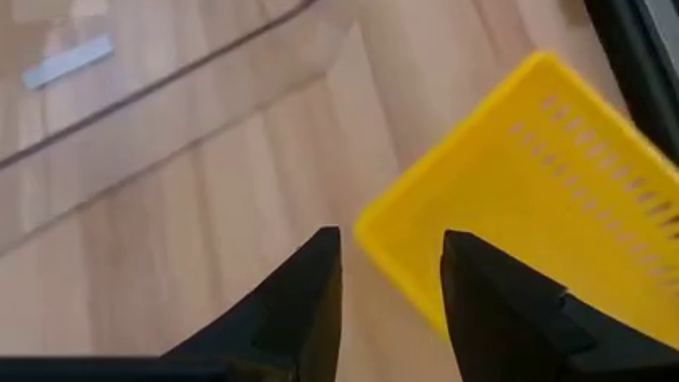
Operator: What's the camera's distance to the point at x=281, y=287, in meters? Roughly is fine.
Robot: 0.08 m
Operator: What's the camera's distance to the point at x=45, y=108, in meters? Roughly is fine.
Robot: 0.23 m
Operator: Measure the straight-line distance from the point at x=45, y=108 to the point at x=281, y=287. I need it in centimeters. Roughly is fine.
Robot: 21 cm
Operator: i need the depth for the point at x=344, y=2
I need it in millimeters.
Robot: 267 mm
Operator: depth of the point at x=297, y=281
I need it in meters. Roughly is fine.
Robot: 0.08 m
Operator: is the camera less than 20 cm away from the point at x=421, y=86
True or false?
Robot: false
